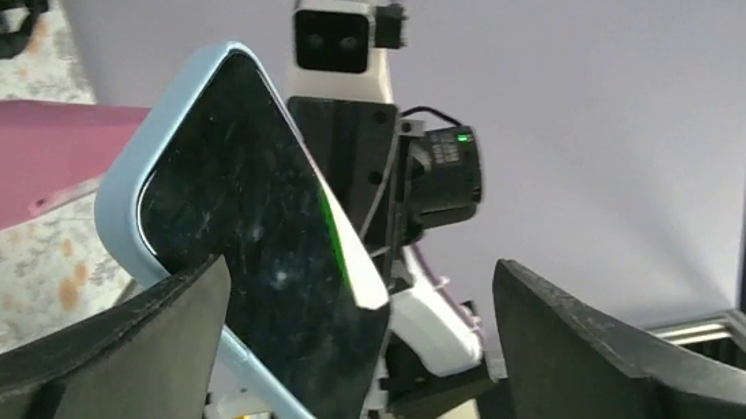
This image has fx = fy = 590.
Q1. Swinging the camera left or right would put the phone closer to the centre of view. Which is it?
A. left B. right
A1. A.

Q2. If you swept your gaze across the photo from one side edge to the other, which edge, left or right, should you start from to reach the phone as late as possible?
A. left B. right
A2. B.

